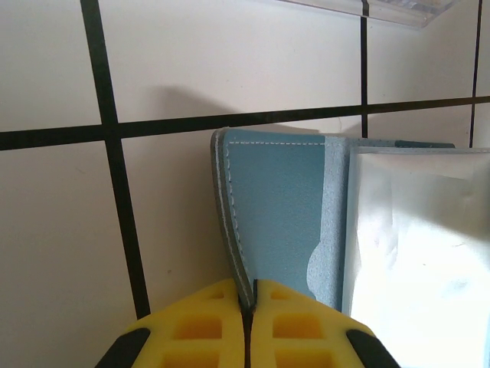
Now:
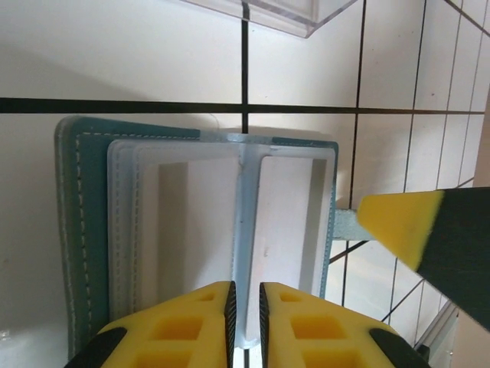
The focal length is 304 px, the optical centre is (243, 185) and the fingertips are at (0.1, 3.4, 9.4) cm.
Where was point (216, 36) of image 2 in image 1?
[337, 37]
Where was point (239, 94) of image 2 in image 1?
[359, 95]
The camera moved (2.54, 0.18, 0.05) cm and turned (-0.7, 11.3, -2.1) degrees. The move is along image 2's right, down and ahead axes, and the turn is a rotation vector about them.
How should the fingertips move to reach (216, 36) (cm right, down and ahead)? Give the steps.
Match in image 1: (337, 37)
Lens distortion: small
Corrected for the turn = (337, 37) rotated by (0.7, -11.3, 2.1) degrees = (280, 41)
Parallax in x = 280 - 216 = 64 px
Pixels from centre = 280 - 243 = 37 px
Depth = (focal length × move right - pixels from centre × move ahead) / parallax = (304 × 2.54 - 37 × 0.05) / 64 = (772.16 - 1.85) / 64 = 770.31 / 64 = 12.0 cm
Right of the camera = (x - centre x) × depth / focal length = (216 - 243) × 12.0 / 304 = -1.1 cm
Down from the camera = (y - centre y) × depth / focal length = (36 - 185) × 12.0 / 304 = -5.9 cm
Offset = (right, down, depth) - fingertips = (-1.1, -5.9, 12.0) - (0.1, 3.4, 9.4) = (-1.2, -9.3, 2.6) cm
Would closing now pinch that exact spot? no
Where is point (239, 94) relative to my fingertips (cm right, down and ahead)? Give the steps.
Match in image 1: (359, 95)
Lens distortion: small
Corrected for the turn = (359, 95) rotated by (0.7, -11.3, 2.1) degrees = (298, 99)
Parallax in x = 298 - 239 = 59 px
Pixels from centre = 298 - 243 = 55 px
Depth = (focal length × move right - pixels from centre × move ahead) / parallax = (304 × 2.54 - 55 × 0.05) / 59 = (772.16 - 2.75) / 59 = 769.41 / 59 = 13.0 cm
Right of the camera = (x - centre x) × depth / focal length = (239 - 243) × 13.0 / 304 = -0.2 cm
Down from the camera = (y - centre y) × depth / focal length = (94 - 185) × 13.0 / 304 = -3.9 cm
Offset = (right, down, depth) - fingertips = (-0.2, -3.9, 13.0) - (0.1, 3.4, 9.4) = (-0.3, -7.3, 3.6) cm
Would closing now pinch that exact spot? no
